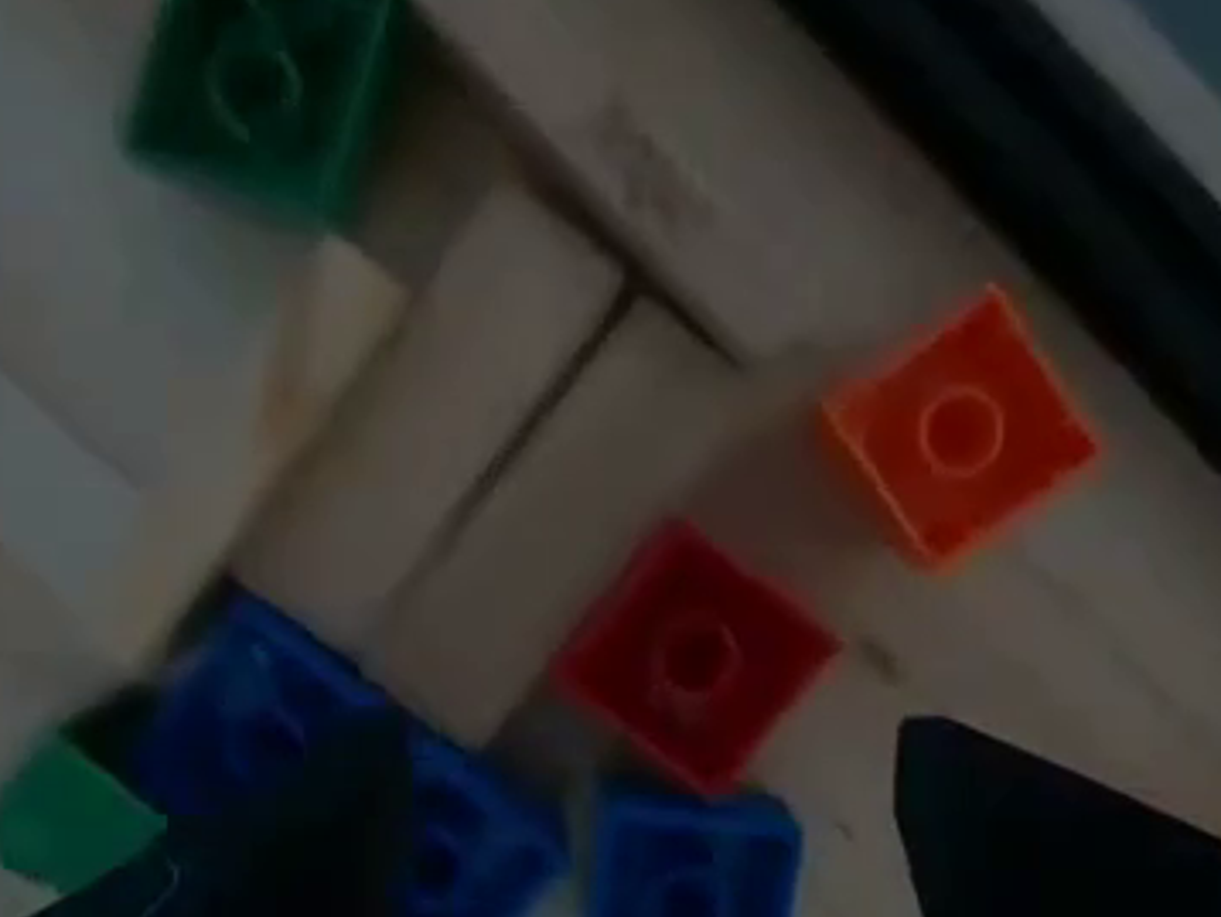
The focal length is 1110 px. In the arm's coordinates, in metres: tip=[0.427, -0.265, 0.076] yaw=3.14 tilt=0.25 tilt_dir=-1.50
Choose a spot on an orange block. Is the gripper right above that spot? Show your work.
Orange block: pixel (949, 427)
Where the gripper would land: (634, 635)
Error right in the picture ≈ 0.048 m
Error up in the picture ≈ 0.032 m
Picture right, in the arm's axes = (cos(yaw), sin(yaw)) = (cos(3.14), sin(3.14)) = (-1.000, 0.002)
Picture up, in the arm's axes = (-sin(yaw), cos(yaw)) = (-0.002, -1.000)
Move = error right · picture right + error up · picture up = 0.048 · (-1.000, 0.002) + 0.032 · (-0.002, -1.000) = (-0.048, -0.032) m
Target = tip + move = (0.427, -0.265) + (-0.048, -0.032) = (0.379, -0.297) m
Length of the move = √((-0.048)² + (-0.032)²) = 0.058 m
Lined up (within 0.02 m)? 0.058 ≥ 0.02, so no
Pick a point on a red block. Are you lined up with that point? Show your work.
Red block: pixel (694, 652)
Where the gripper would land: (634, 635)
Error right in the picture ≈ 0.009 m
Error up in the picture ≈ -0.002 m
Picture right, in the arm's axes = (cos(yaw), sin(yaw)) = (cos(3.14), sin(3.14)) = (-1.000, 0.002)
Picture up, in the arm's axes = (-sin(yaw), cos(yaw)) = (-0.002, -1.000)
Move = error right · picture right + error up · picture up = 0.009 · (-1.000, 0.002) + (-0.002) · (-0.002, -1.000) = (-0.009, 0.002) m
Target = tip + move = (0.427, -0.265) + (-0.009, 0.002) = (0.418, -0.263) m
Length of the move = √((-0.009)² + 0.002²) = 0.009 m
Lined up (within 0.02 m)? 0.009 < 0.02, so yes
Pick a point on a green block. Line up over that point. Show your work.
Green block: pixel (271, 66)
Where the gripper would land: (634, 635)
Error right in the picture ≈ -0.054 m
Error up in the picture ≈ 0.084 m
Picture right, in the arm's axes = (cos(yaw), sin(yaw)) = (cos(3.14), sin(3.14)) = (-1.000, 0.002)
Picture up, in the arm's axes = (-sin(yaw), cos(yaw)) = (-0.002, -1.000)
Move = error right · picture right + error up · picture up = -0.054 · (-1.000, 0.002) + 0.084 · (-0.002, -1.000) = (0.054, -0.084) m
Target = tip + move = (0.427, -0.265) + (0.054, -0.084) = (0.481, -0.349) m
Length of the move = √(0.054² + (-0.084)²) = 0.100 m
Lined up to begin with (within 0.02 m)? 0.100 ≥ 0.02, so no
